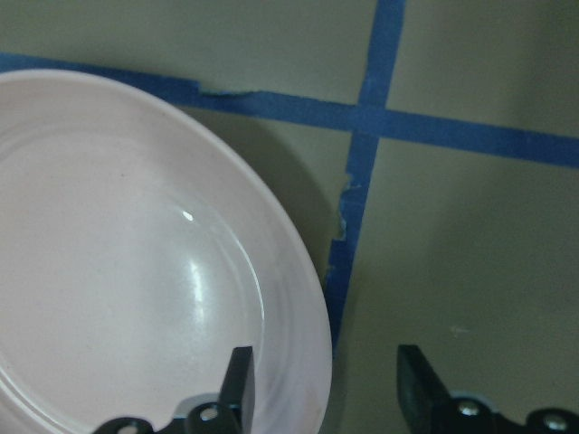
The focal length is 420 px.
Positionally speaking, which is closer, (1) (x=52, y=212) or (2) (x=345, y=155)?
(2) (x=345, y=155)

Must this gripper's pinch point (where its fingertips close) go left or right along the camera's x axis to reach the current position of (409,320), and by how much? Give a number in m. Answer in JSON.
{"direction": "right", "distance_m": 0.035}

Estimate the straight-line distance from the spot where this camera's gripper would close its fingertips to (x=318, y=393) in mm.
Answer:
13

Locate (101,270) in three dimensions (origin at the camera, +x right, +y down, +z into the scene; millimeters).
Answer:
(-84, 23, 185)

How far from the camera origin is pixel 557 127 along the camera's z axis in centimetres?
14.0

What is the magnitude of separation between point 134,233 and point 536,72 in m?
0.161

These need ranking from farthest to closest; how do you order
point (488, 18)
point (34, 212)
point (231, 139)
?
point (34, 212)
point (231, 139)
point (488, 18)

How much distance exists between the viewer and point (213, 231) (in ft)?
0.555

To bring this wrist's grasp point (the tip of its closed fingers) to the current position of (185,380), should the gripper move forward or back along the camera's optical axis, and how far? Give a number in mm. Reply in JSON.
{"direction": "forward", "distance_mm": 33}

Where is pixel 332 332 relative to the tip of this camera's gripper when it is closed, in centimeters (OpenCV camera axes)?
(0.4, -1.0, 1.5)

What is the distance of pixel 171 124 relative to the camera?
151 mm

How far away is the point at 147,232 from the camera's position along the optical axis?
176mm

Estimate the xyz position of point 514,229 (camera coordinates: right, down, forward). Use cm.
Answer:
(8.0, 0.4, 15.1)

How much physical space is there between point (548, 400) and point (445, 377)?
1.60 inches

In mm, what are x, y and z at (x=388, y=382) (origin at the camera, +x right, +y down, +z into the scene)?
(41, 69, 177)

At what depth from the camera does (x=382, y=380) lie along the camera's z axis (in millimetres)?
177

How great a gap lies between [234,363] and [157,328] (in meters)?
0.062

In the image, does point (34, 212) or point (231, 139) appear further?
point (34, 212)

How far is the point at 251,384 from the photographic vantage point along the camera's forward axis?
144 mm

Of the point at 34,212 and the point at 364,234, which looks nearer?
the point at 364,234

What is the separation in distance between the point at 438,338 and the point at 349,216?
2.41 inches

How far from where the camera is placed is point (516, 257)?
154 millimetres

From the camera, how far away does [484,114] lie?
14.3 cm

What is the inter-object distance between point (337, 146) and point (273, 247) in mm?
45

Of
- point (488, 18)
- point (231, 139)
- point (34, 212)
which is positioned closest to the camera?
point (488, 18)

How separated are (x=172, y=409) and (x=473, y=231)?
0.157 m

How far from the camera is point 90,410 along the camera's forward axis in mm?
208
